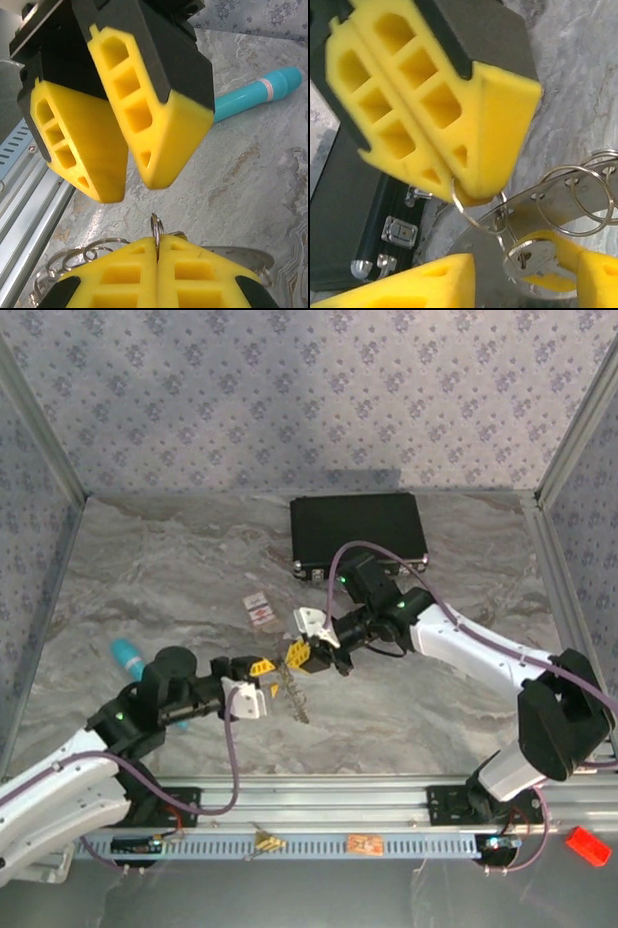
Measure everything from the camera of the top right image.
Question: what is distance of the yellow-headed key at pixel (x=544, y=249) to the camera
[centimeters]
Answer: 11.2 centimeters

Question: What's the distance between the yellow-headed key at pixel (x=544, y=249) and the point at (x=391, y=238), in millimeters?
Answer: 324 millimeters

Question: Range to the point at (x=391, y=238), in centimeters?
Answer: 41.4 centimeters

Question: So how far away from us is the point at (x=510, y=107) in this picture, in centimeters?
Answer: 10.2 centimeters

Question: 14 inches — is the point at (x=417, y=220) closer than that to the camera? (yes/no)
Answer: no

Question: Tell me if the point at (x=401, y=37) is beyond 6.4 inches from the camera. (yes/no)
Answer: no

